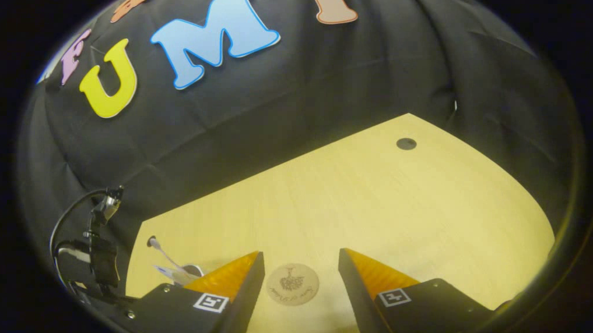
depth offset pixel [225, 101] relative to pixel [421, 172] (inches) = 6.3
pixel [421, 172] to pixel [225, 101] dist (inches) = 21.6
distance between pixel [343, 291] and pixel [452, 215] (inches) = 9.0
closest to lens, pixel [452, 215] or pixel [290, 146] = pixel [452, 215]
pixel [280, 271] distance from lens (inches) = 10.3
